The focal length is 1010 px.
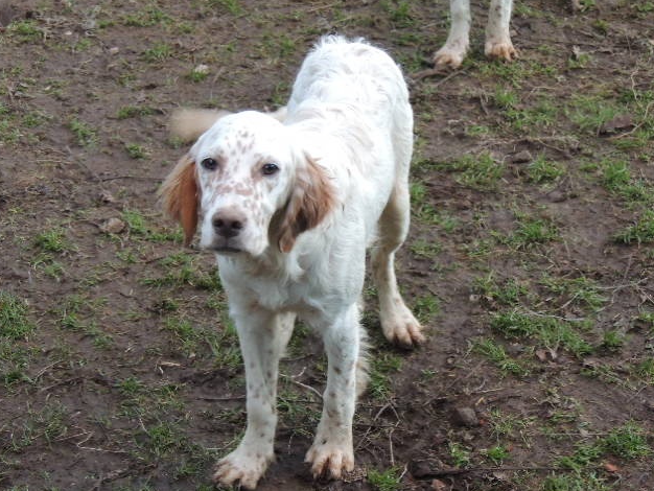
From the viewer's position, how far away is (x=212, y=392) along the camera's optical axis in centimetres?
411

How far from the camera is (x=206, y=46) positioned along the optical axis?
21.8 feet

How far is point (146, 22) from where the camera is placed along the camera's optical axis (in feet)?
22.5

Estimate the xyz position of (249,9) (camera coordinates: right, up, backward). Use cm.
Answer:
(-54, 164, -701)

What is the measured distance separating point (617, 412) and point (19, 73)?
4289 millimetres

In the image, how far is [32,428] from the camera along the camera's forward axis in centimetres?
390

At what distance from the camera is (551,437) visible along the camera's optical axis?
12.4ft

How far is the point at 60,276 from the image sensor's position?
4.74 m

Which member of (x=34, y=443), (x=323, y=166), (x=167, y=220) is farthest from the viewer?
(x=167, y=220)

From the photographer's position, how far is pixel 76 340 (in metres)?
4.40

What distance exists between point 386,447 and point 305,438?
317mm

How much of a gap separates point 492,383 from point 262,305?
1.21 m

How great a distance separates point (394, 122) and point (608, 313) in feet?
4.22

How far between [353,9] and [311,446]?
4.05 metres

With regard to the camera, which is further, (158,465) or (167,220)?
(167,220)

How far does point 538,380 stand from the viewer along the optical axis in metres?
4.05

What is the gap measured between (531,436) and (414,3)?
4048 millimetres

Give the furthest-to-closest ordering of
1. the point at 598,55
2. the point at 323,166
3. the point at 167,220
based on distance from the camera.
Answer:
the point at 598,55 > the point at 167,220 > the point at 323,166

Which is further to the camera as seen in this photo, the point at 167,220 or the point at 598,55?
the point at 598,55

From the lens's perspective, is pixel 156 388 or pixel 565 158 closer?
pixel 156 388

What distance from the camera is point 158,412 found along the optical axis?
13.1 feet

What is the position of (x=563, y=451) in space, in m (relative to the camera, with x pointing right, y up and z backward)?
(0.87, -0.76, -3.71)

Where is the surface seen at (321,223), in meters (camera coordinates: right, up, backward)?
(-0.02, 0.07, -3.11)
